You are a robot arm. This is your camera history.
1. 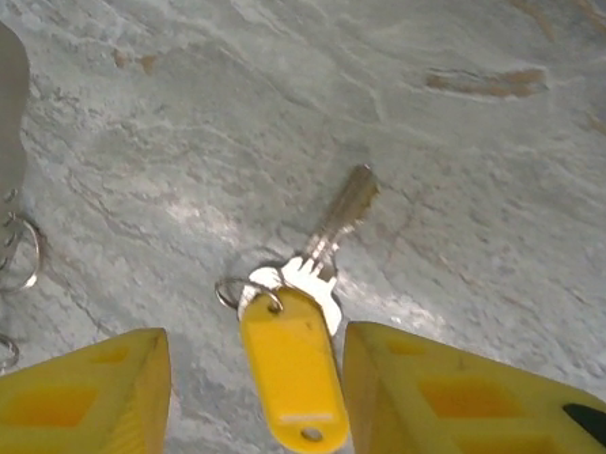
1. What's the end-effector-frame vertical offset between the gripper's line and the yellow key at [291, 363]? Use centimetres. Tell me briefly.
About 3.5 centimeters down.
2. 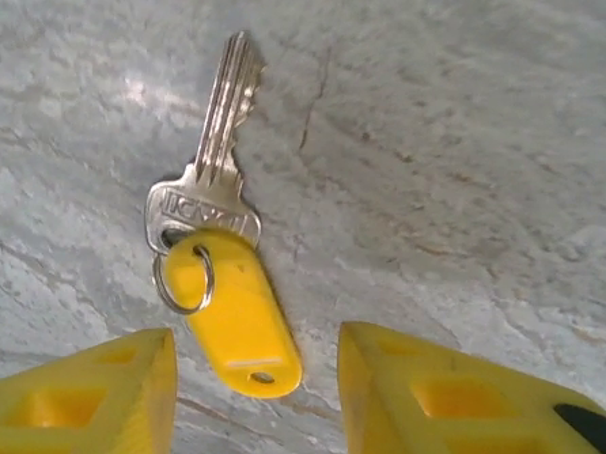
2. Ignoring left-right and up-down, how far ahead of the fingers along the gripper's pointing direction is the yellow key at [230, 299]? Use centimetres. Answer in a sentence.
That'd be 2.2 centimeters.
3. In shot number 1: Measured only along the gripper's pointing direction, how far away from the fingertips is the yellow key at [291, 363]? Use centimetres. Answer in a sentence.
The yellow key at [291, 363] is 2.9 centimeters ahead.
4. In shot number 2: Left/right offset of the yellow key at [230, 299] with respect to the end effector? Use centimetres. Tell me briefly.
About 0.6 centimeters to the left.
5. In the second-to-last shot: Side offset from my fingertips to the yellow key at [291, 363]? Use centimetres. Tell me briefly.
0.9 centimeters to the right, approximately.
